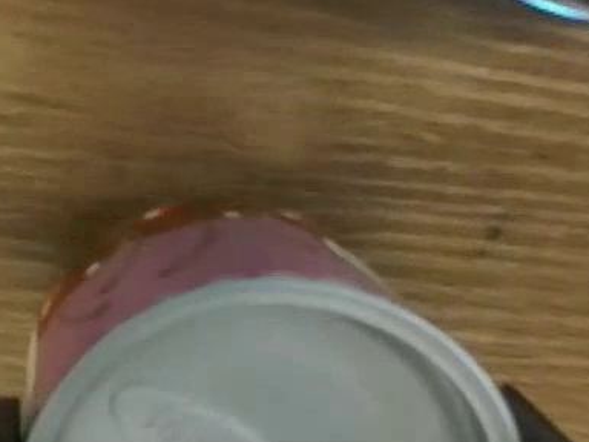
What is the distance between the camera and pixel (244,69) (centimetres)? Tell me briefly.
From where the picture was taken, pixel (244,69) is about 21.4 cm away.
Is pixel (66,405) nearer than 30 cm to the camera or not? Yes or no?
Yes
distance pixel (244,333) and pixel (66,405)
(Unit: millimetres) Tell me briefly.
The real-world distance between pixel (244,333) and pixel (66,405) is approximately 24 mm.
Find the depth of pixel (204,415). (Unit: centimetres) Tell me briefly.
The camera is separated from pixel (204,415) by 14.3 cm.
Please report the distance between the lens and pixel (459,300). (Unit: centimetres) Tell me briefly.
Relative to the camera, pixel (459,300) sits at a depth of 23.6 cm.
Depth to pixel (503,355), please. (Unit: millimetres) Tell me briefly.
From the viewpoint of this photo, pixel (503,355) is 241 mm away.
